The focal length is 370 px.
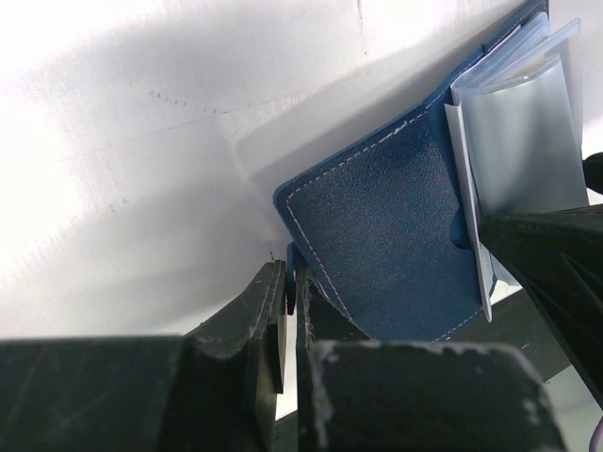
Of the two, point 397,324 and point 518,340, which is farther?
point 518,340

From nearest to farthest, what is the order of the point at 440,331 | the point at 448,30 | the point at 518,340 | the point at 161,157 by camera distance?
the point at 161,157, the point at 448,30, the point at 440,331, the point at 518,340

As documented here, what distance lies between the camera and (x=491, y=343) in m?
0.270

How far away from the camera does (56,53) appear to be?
0.104 meters

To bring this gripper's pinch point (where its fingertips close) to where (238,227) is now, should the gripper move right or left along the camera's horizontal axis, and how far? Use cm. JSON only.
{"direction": "left", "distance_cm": 2.2}

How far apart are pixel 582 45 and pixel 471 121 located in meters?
0.098

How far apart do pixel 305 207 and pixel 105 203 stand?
0.069m

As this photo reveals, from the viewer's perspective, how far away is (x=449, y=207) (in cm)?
15.9

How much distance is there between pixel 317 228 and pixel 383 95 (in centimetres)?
6.3

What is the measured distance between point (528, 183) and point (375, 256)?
0.229 feet

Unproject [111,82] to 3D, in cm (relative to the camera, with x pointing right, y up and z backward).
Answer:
(-5.9, 4.5, -11.2)

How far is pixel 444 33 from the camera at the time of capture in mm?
151

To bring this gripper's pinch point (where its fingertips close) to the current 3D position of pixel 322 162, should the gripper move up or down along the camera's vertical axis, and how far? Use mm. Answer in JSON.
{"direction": "up", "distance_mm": 41}

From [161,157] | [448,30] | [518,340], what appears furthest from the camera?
[518,340]

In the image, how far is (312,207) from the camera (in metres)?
0.134

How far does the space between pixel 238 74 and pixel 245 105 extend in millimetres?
11

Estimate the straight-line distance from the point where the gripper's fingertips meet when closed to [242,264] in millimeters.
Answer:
24

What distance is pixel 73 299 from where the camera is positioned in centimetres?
13.4

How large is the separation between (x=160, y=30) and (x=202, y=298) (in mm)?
101

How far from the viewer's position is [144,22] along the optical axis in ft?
0.357

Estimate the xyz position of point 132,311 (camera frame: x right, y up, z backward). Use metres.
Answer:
(-0.069, -0.032, -0.145)

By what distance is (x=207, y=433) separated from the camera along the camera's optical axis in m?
0.044

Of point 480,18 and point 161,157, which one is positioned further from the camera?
point 480,18

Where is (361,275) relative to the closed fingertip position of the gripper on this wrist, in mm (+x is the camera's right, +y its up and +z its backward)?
(27, -3, -2)

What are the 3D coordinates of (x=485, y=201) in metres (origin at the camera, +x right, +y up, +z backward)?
(0.077, 0.012, -0.156)

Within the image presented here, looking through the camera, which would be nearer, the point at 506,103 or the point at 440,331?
the point at 506,103

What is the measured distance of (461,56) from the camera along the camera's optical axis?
159 millimetres
